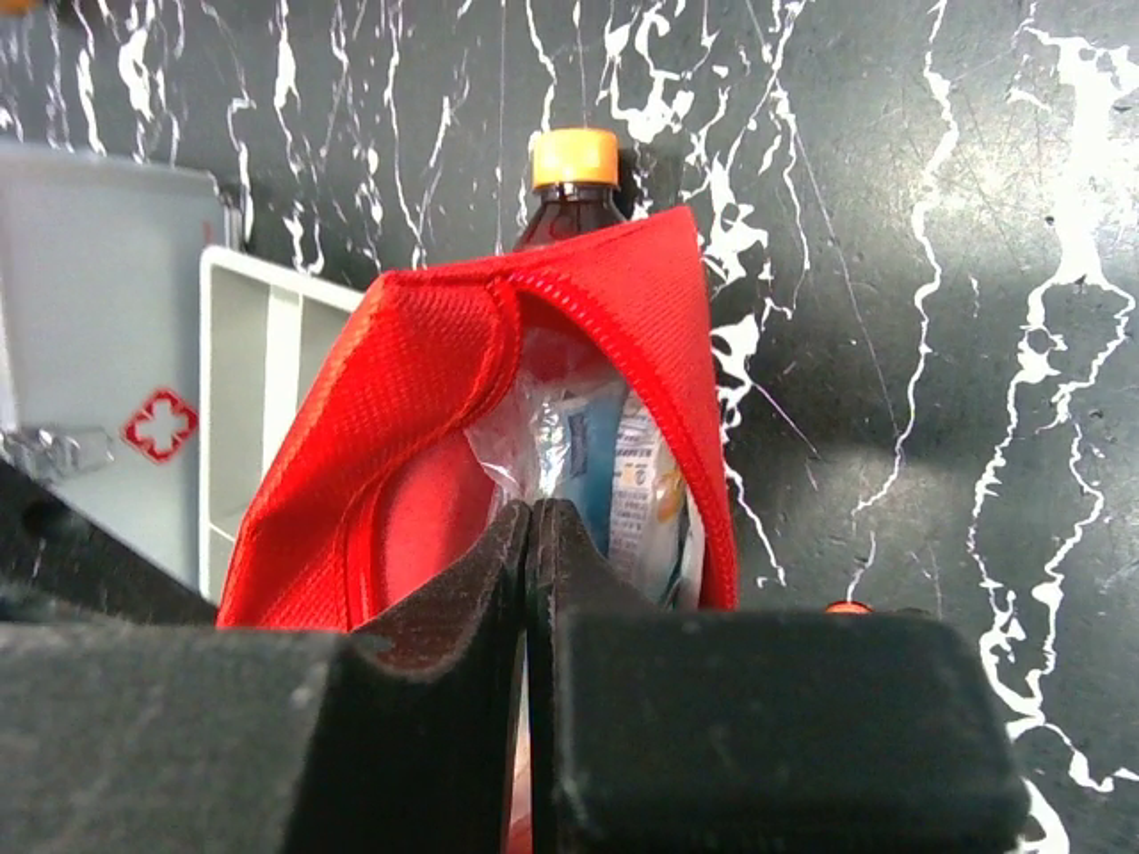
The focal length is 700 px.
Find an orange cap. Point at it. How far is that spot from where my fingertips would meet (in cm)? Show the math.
Where the fingertips would meet: pixel (532, 512), depth ≈ 14.9 cm
Orange cap: pixel (572, 155), depth ≈ 22.2 cm
Ahead = object depth - fingertip depth = 22.2 - 14.9 = 7.3 cm
Right of the fingertips ≈ 0.9 cm
Down from the fingertips ≈ -10.5 cm
Total distance = √(ahead² + right² + down²) = √(7.3² + 0.9² + (-10.5)²) = 12.8 cm
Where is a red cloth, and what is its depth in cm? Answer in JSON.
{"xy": [374, 497], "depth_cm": 12.4}
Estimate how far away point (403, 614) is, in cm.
8.4
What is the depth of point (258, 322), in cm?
35.7
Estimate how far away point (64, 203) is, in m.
0.288
